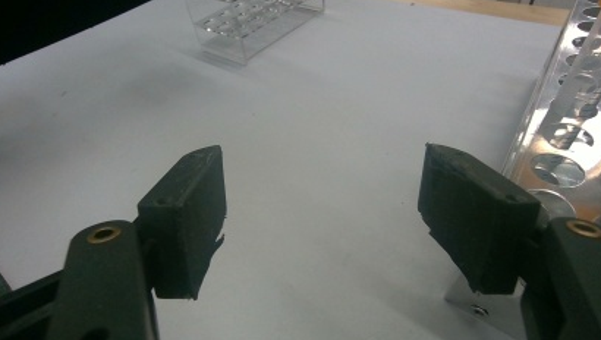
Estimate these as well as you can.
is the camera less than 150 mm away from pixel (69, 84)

No.

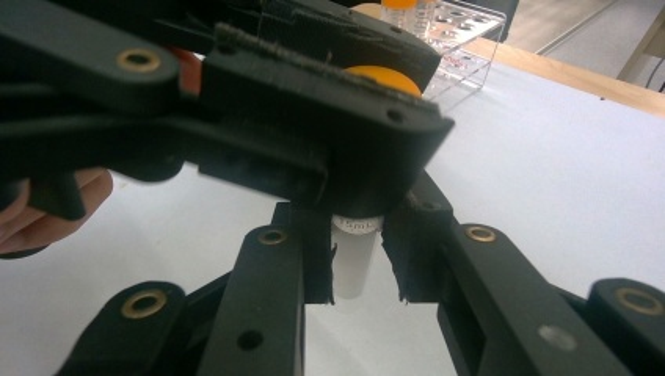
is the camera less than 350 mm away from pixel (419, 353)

Yes.

